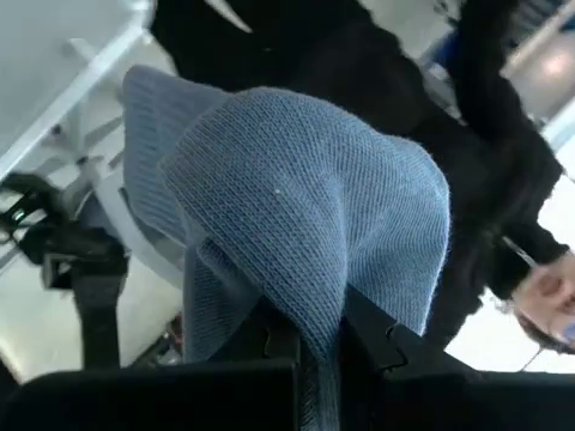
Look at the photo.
Operator: Say the depth of the point at [391, 196].
[A] 0.101 meters [B] 0.016 meters [C] 0.055 meters [D] 0.030 meters
Robot: A
Operator: Is the point at [364, 212] nearer the camera than the point at [567, 207], or is it the reverse?
[A] the point at [567, 207] [B] the point at [364, 212]
Robot: B
Operator: How far off is the point at [357, 150] from whoever took this picture?
[A] 0.095 meters [B] 0.145 meters [C] 0.221 meters
Robot: A
Operator: Estimate depth: the point at [288, 165].
[A] 0.039 meters [B] 0.084 meters
Robot: B
Operator: Distance of the point at [261, 187] from the lens?
[A] 0.082 meters [B] 0.053 meters
Robot: A
Operator: Distance, the point at [224, 283] to the point at [567, 207]?
[A] 3.914 meters [B] 0.811 meters [C] 1.782 meters
Robot: A
